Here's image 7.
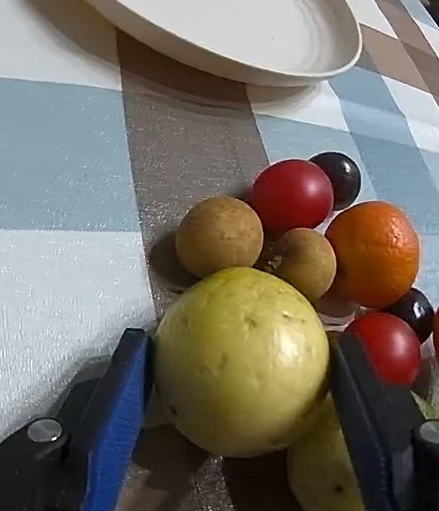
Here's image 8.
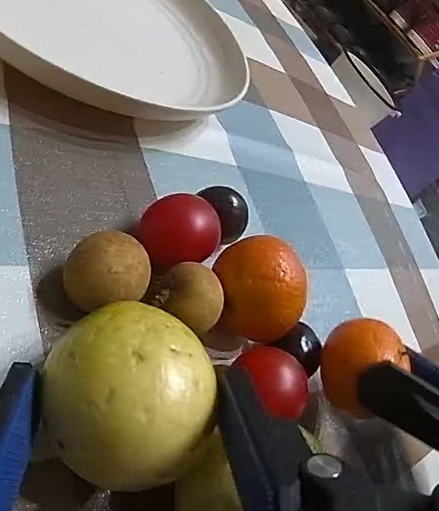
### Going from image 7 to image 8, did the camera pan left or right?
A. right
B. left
A

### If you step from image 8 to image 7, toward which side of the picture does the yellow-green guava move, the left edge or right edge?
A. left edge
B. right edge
B

